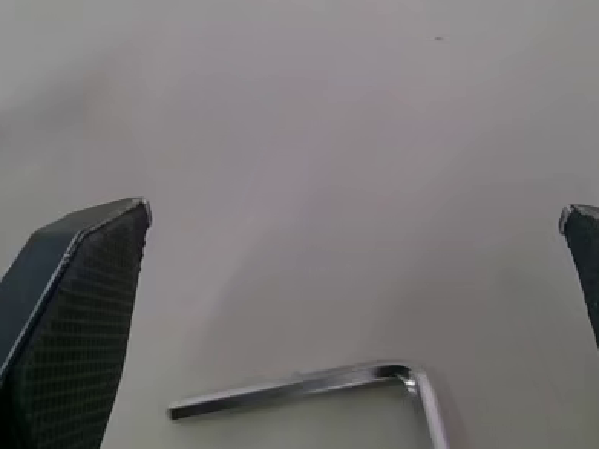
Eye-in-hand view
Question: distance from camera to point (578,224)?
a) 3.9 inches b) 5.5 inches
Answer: a) 3.9 inches

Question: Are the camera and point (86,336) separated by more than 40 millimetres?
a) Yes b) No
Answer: a) Yes

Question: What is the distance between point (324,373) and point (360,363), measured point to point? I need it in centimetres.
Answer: 1.0 centimetres

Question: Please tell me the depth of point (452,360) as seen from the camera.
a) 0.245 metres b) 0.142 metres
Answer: b) 0.142 metres

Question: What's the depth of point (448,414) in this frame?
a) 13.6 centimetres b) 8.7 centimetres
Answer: a) 13.6 centimetres

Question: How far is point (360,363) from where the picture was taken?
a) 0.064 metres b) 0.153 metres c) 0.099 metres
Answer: b) 0.153 metres

